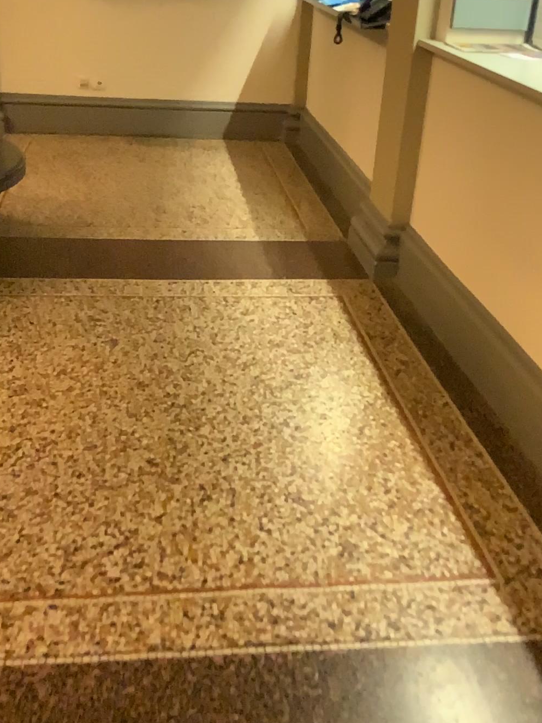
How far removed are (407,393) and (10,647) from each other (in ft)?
5.13

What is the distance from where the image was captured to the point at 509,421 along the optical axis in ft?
8.74

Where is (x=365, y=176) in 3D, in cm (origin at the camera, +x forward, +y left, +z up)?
(471, -52, 101)

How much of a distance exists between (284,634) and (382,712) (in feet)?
0.90

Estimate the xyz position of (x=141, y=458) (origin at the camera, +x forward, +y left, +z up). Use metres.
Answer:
(2.48, 0.37, -0.28)

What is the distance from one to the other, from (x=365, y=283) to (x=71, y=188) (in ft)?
6.27

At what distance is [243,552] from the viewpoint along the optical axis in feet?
6.99

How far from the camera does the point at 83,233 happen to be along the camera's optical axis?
416 centimetres

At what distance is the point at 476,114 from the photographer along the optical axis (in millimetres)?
3091

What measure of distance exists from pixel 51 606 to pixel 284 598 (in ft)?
1.72

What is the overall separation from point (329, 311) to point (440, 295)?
45 cm

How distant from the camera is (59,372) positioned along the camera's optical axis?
291 cm

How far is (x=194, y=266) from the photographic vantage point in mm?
3884

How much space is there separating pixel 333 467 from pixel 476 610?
647mm

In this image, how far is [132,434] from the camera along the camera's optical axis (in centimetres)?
259

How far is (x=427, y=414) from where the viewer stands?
9.14 ft

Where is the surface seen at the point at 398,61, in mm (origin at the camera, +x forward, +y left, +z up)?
(3619, -536, 1257)

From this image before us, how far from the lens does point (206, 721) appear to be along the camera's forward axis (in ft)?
5.49
